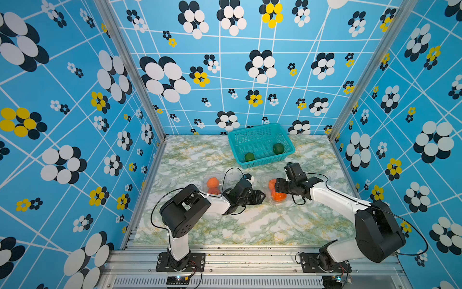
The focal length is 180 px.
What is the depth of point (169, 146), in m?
1.189
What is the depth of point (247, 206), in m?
0.912
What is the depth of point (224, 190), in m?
0.761
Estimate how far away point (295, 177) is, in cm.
70.2
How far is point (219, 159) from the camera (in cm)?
110.1
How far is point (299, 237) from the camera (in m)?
0.820
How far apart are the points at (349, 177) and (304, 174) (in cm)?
55.2
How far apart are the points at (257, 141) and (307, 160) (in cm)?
33.7
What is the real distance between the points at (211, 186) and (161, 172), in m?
0.344
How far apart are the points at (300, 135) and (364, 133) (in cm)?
37.6
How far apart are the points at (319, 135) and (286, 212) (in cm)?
62.4
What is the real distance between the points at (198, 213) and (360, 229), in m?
0.421
